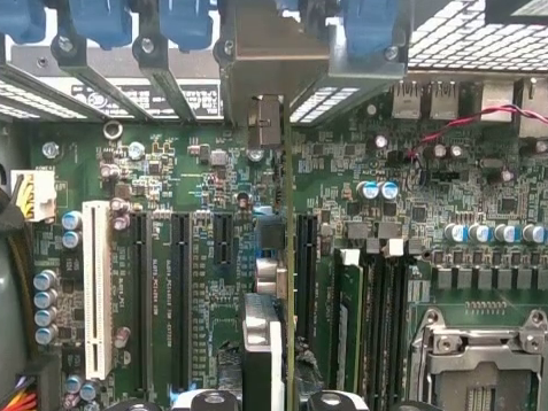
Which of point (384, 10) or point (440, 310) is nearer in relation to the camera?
point (384, 10)

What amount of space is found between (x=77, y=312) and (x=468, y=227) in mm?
202

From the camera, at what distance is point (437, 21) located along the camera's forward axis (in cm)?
13.6

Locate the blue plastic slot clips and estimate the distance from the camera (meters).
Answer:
(94, 6), 0.096 meters

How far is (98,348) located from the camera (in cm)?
20.8

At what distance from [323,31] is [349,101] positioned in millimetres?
45

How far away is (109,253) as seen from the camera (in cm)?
21.6

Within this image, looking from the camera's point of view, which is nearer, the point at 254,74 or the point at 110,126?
the point at 254,74

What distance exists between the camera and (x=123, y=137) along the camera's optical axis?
218 mm

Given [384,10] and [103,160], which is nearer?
[384,10]

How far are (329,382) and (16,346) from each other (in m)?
0.158

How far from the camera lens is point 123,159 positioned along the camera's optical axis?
218 mm

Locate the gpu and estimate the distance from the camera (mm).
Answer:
(265, 369), 126 mm

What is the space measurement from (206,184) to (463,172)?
0.421 ft

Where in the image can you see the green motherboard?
[221,172]

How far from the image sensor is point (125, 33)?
10.4 cm

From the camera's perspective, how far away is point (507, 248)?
0.239 metres

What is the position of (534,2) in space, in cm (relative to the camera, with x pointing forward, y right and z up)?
(9.0, 4.9, 3.8)

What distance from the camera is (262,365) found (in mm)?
126

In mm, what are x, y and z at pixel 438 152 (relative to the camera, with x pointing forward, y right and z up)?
(220, 77, 25)
